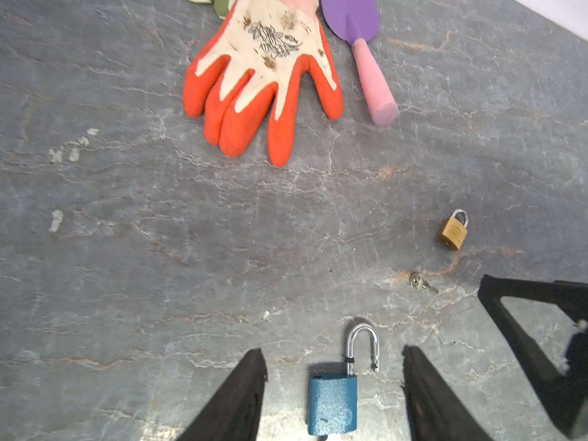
Horizontally in the image, the purple trowel is, relative to the brass padlock, to the left.
direction to move the orange glove to reach the small silver key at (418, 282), left or right: right
Sliding the orange glove over to the small silver key would move it in the image in this vertical direction: down.
The vertical direction in the picture that takes the brass padlock to the orange glove is up.
The purple trowel is the target; the vertical direction the brass padlock needs to travel in the image is up.
